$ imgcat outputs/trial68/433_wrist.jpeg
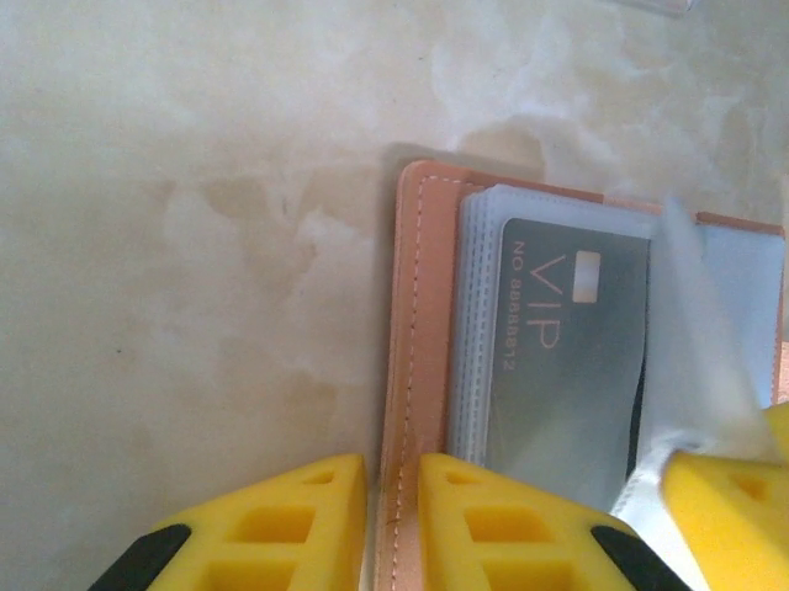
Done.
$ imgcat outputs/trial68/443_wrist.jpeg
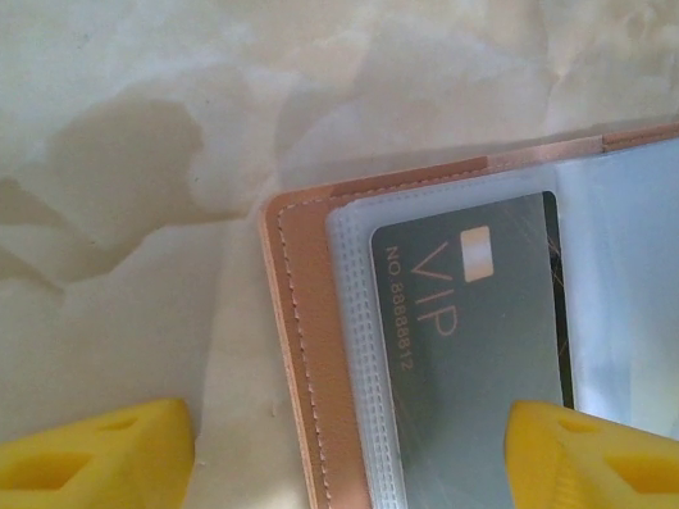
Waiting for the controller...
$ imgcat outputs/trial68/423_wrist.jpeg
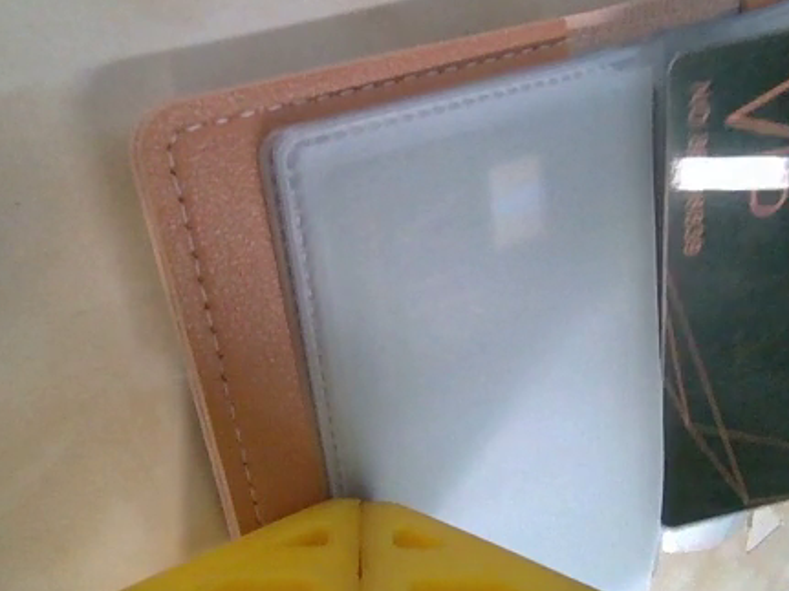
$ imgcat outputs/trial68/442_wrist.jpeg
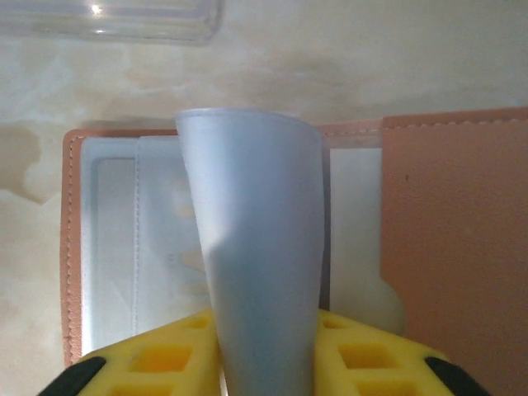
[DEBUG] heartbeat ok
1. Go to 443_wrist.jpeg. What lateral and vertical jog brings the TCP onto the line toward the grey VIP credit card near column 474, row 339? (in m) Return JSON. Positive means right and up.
{"right_m": 0.029, "up_m": 0.001}
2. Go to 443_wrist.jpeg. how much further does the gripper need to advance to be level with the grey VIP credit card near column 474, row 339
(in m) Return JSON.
{"value_m": 0.025}
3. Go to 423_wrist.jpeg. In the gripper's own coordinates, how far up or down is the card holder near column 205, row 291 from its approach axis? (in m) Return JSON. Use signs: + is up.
{"up_m": 0.037}
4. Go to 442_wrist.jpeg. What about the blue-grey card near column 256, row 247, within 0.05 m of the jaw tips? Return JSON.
{"value": true}
